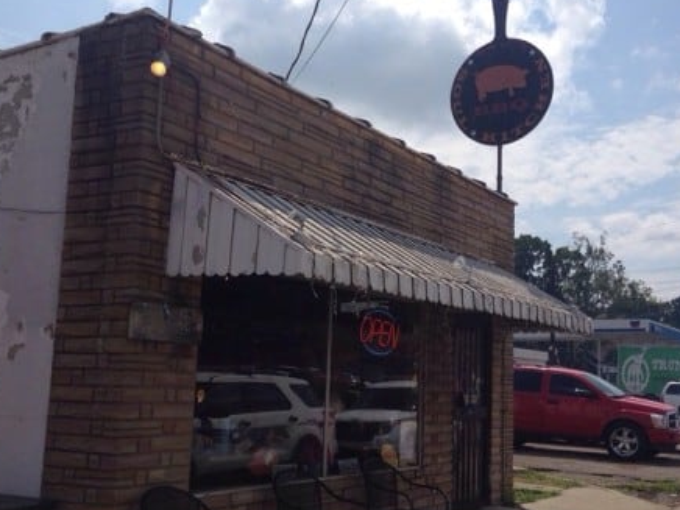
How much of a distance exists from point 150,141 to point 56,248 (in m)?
0.94

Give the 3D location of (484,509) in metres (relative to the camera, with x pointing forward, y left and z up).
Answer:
(10.02, -1.60, -2.82)

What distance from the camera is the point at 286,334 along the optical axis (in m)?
7.10

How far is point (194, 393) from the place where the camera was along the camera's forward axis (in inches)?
240

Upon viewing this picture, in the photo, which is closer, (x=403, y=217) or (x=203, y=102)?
(x=203, y=102)

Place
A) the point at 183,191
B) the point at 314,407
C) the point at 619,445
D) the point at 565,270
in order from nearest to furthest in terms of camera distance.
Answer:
the point at 183,191 < the point at 314,407 < the point at 619,445 < the point at 565,270

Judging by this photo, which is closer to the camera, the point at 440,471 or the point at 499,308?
the point at 499,308

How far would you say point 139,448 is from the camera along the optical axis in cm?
563

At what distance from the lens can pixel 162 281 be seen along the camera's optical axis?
590 cm

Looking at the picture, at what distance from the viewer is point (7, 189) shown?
248 inches

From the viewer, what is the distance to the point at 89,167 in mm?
5971

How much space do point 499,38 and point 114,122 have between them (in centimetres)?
644

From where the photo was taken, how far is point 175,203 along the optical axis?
5.92m

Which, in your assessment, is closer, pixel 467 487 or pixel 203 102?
pixel 203 102

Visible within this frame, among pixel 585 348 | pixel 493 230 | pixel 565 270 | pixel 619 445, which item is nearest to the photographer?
pixel 493 230

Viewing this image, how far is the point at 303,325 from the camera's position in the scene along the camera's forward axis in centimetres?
729

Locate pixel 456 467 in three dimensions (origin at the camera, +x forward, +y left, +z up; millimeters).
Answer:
(9573, -1226, -2238)

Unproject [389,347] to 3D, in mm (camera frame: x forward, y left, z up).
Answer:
(8307, -448, -838)

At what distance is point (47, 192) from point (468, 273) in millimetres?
3788

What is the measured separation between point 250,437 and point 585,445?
1308 cm

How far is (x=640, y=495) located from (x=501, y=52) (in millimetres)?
6540

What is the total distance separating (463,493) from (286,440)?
3.38m

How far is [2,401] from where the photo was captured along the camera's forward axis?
6020 mm
